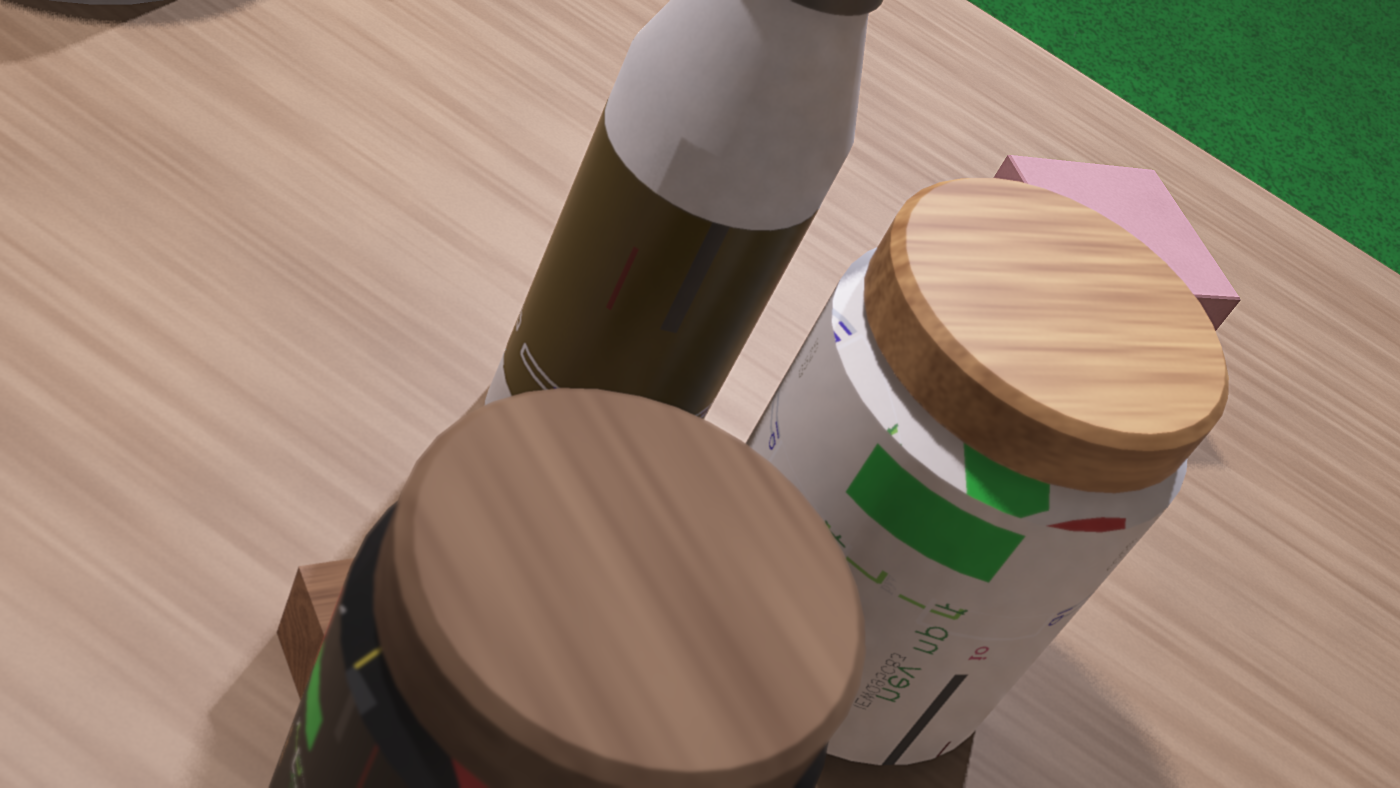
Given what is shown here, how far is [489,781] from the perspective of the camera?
20.6 cm

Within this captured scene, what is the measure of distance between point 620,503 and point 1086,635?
0.642 ft

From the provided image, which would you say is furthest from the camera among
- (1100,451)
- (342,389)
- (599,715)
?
(342,389)

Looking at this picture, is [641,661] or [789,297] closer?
[641,661]

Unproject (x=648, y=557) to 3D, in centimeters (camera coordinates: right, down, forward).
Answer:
(-0.7, 2.1, 22.4)

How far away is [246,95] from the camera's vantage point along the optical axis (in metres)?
0.414

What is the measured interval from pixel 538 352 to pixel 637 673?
0.143m

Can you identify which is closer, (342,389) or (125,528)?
(125,528)

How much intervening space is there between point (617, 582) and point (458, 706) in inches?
1.08

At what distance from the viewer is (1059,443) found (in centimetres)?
27.6

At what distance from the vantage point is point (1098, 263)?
0.309 m

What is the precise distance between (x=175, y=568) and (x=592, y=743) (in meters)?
0.142

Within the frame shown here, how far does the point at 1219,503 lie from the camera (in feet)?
1.458

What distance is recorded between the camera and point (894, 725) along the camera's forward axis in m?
0.327

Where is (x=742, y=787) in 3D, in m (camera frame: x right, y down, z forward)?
(0.005, 0.048, 0.207)

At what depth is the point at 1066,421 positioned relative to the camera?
27.4cm

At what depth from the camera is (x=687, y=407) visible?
34.7cm
